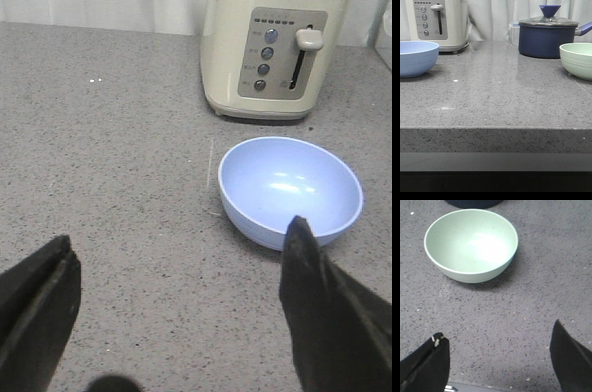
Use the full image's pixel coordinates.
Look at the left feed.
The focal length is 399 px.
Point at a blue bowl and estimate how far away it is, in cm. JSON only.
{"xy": [290, 189], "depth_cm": 42.9}
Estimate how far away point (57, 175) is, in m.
0.44
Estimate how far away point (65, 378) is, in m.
0.29
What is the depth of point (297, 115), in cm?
51.9
